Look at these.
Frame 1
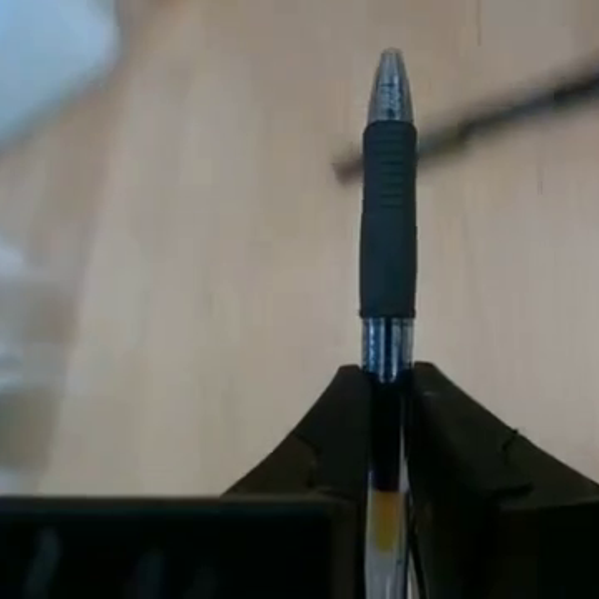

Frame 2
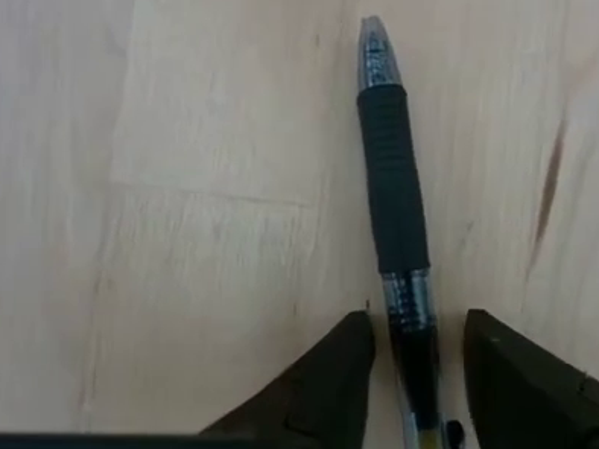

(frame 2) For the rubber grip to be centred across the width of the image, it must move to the left.
